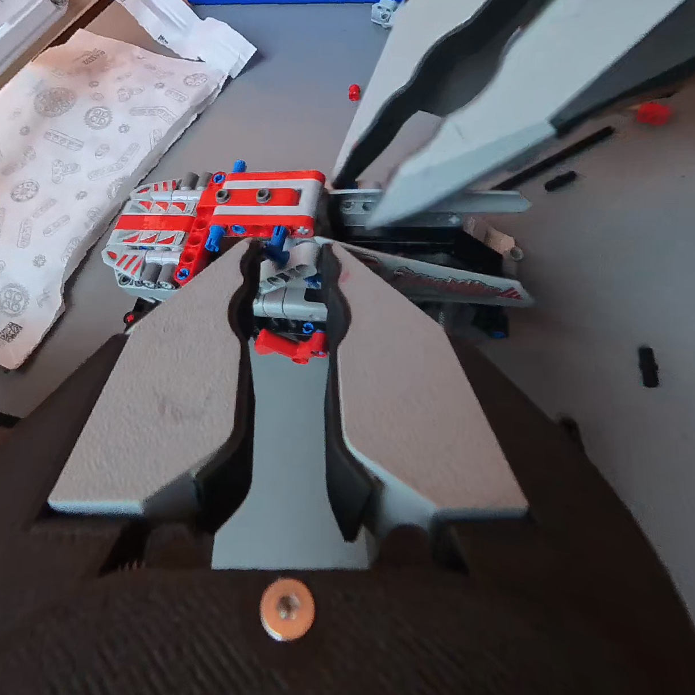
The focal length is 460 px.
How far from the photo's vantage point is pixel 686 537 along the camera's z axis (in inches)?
7.64

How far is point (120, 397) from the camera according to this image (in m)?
0.08

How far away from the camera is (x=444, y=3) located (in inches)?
5.32

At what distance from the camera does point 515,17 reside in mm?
143

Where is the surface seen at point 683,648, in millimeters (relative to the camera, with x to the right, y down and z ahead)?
(36, 32, 61)

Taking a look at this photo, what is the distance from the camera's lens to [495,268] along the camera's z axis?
0.18m

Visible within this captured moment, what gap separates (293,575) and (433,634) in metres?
0.02

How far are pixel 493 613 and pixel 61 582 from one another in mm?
50

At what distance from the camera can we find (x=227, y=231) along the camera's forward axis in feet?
0.51

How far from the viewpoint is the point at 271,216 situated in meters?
0.15

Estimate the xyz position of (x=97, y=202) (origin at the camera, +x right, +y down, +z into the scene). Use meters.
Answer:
(-0.161, -0.094, 0.261)

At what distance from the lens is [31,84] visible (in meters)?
0.29

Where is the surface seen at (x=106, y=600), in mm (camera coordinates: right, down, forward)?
(-27, 27, 51)

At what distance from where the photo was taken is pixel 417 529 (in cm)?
6.7
